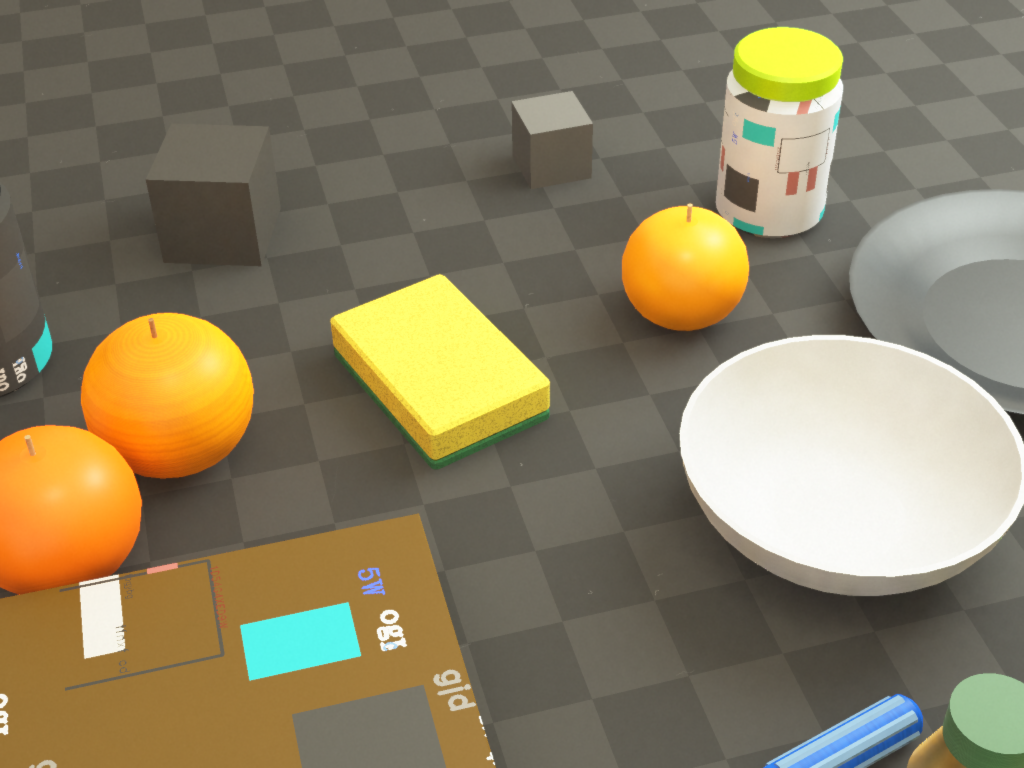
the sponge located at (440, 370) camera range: 744 millimeters
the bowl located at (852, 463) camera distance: 722 millimeters
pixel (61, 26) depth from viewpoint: 1067 millimeters
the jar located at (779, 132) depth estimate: 812 millimeters
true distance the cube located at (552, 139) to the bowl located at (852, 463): 285 millimeters
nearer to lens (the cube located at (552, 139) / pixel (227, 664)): Pixel (227, 664)
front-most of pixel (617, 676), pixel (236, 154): Pixel (617, 676)
